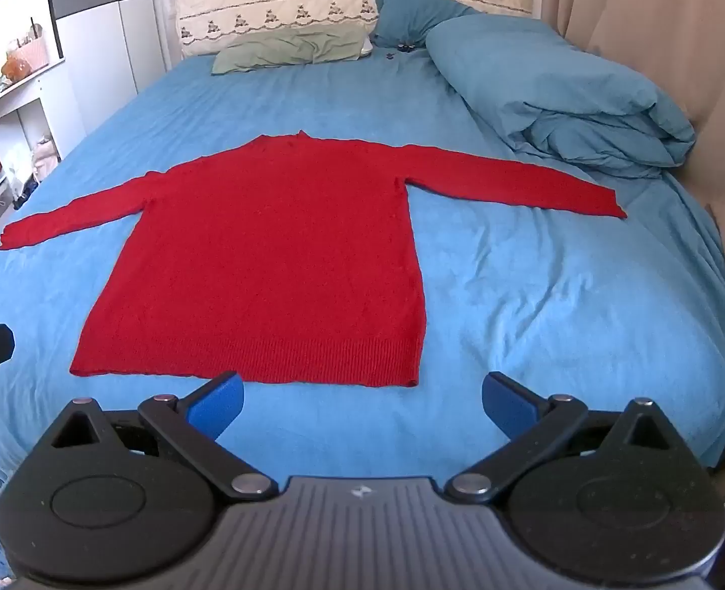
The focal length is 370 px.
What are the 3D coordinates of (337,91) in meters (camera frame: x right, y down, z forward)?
(-0.081, -0.647, 1.074)

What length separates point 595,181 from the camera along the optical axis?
609 millimetres

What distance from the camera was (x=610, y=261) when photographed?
0.489 metres

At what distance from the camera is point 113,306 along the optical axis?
441 millimetres

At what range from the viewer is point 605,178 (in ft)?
2.134

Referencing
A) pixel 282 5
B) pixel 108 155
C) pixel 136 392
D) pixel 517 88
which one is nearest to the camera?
pixel 136 392

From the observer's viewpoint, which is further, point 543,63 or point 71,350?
point 543,63

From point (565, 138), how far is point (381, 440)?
626 mm

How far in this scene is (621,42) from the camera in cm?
71.1

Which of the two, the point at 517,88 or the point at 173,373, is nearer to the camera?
the point at 173,373

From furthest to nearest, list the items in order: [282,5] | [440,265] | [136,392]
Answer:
[282,5] → [440,265] → [136,392]

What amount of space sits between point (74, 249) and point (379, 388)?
23.46 inches

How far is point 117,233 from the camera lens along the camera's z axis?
1.861ft

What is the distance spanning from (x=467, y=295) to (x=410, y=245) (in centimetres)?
11.4

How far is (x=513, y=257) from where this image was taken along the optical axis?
0.504m

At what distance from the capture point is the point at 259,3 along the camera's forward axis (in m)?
1.328

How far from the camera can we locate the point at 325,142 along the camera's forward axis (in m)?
0.755

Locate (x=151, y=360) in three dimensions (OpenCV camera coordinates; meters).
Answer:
(-0.243, 0.075, 0.382)

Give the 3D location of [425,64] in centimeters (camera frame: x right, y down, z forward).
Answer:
(25.5, -94.1, 132.0)

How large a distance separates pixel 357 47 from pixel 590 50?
33.96 inches

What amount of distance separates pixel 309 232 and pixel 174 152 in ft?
1.759

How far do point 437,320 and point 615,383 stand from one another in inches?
9.07

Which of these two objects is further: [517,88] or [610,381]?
[517,88]
